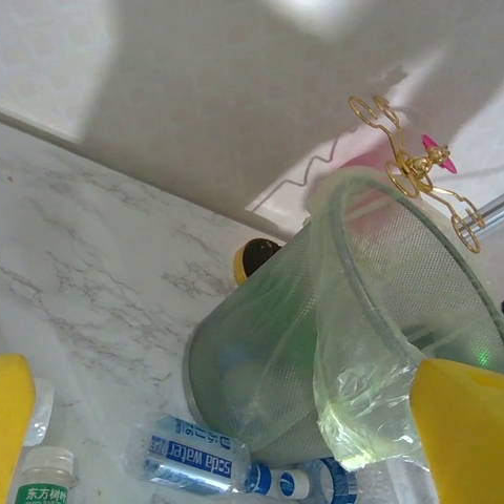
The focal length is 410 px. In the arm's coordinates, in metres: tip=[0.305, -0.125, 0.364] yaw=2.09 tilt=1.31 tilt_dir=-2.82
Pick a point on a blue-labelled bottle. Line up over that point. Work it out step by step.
Blue-labelled bottle: pixel (189, 455)
Spot straight below the gripper: left of the image
Offset right in the image ≈ 0.171 m
Offset up in the image ≈ 0.074 m
Image right, in the arm's axes = (cos(yaw), sin(yaw)) = (cos(2.09), sin(2.09)) = (-0.496, 0.868)
Image up, in the arm's axes = (-sin(yaw), cos(yaw)) = (-0.868, -0.496)
Move = offset right × image right + offset up × image up = 0.171 × (-0.496, 0.868) + 0.074 × (-0.868, -0.496) = (-0.149, 0.112) m
Goal = tip + move = (0.305, -0.125) + (-0.149, 0.112) = (0.156, -0.013) m
Distance to move = √((-0.149)² + 0.112²) = 0.186 m
Lined up already (within 0.02 m)? 0.186 ≥ 0.02, so no
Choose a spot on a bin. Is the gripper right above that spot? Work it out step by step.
Bin: pixel (345, 348)
Spot straight below the gripper: left of the image
Offset right in the image ≈ 0.187 m
Offset up in the image ≈ 0.112 m
Image right, in the arm's axes = (cos(yaw), sin(yaw)) = (cos(2.09), sin(2.09)) = (-0.496, 0.868)
Image up, in the arm's axes = (-sin(yaw), cos(yaw)) = (-0.868, -0.496)
Move = offset right × image right + offset up × image up = 0.187 × (-0.496, 0.868) + 0.112 × (-0.868, -0.496) = (-0.190, 0.107) m
Goal = tip + move = (0.305, -0.125) + (-0.190, 0.107) = (0.115, -0.018) m
Distance to move = √((-0.190)² + 0.107²) = 0.218 m
Lined up (within 0.02 m)? 0.218 ≥ 0.02, so no
